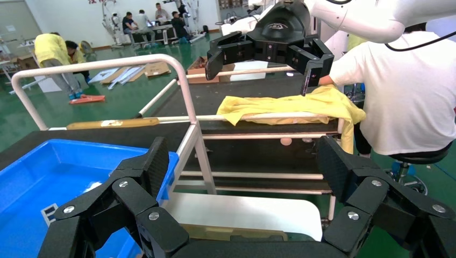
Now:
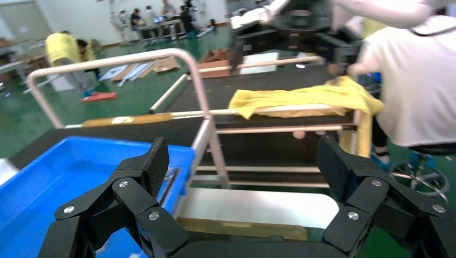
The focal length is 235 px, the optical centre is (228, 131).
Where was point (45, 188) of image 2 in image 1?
[24, 191]
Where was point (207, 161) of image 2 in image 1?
[192, 166]
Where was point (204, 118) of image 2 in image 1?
[190, 123]
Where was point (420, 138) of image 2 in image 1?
[400, 147]
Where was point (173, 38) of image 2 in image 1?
[166, 43]
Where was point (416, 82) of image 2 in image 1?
[396, 93]
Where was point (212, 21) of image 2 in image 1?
[204, 27]
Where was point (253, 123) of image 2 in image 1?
[240, 129]
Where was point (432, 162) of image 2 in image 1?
[412, 171]
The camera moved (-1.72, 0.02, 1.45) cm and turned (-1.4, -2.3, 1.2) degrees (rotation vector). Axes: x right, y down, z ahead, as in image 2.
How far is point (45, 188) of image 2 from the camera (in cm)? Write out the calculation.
Match in image 1: (24, 191)
Lens distortion: small
Corrected for the turn = (24, 191) rotated by (1.4, 2.3, -1.2) degrees = (42, 187)
Shift in x = 42 − 45 = -3 px, too small to triangulate
Depth by eye ≈ 54.6 cm
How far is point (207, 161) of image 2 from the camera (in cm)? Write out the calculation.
Match in image 1: (192, 166)
Lens distortion: small
Corrected for the turn = (192, 166) rotated by (1.4, 2.3, -1.2) degrees = (202, 161)
Shift in x = 202 − 207 = -5 px, too small to triangulate
Depth by eye ≈ 135.9 cm
